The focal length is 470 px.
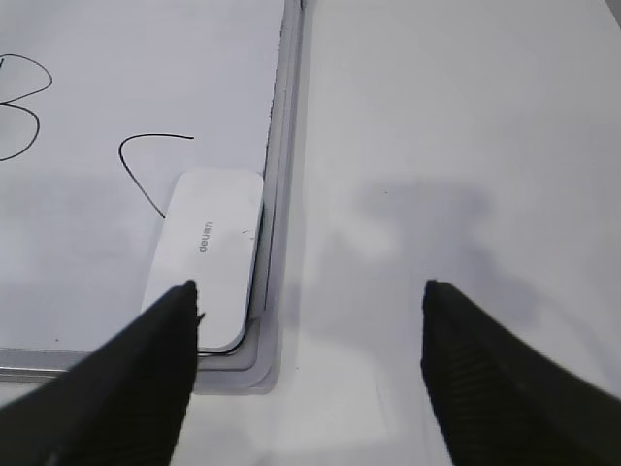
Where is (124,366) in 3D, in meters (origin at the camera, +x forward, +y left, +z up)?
(0.082, 0.032, -0.026)

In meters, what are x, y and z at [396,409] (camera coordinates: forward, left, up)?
(0.289, -0.050, -0.117)

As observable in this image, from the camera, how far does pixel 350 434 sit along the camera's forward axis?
0.281 meters

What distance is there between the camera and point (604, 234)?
0.357m

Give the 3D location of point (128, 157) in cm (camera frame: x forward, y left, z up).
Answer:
(38.6, 14.8, 4.6)

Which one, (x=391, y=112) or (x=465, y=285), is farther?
(x=391, y=112)

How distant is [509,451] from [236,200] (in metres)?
0.265

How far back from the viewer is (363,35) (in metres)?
0.496

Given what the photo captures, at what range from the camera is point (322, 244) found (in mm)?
354

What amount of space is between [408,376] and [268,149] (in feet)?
0.670

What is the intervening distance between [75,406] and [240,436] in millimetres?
232

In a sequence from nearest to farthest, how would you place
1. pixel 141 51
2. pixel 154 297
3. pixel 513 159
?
pixel 154 297 → pixel 513 159 → pixel 141 51

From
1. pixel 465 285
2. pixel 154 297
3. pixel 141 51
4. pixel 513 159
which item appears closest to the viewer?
pixel 154 297

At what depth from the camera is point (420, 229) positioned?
1.185ft

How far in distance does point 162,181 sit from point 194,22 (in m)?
0.206

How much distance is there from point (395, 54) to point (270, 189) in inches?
8.35

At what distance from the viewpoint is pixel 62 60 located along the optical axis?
1.489ft

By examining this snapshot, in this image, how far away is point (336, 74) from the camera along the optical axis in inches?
18.13

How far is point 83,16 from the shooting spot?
495mm

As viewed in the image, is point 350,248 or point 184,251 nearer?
point 184,251

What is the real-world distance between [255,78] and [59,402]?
0.399m

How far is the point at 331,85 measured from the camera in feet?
1.477
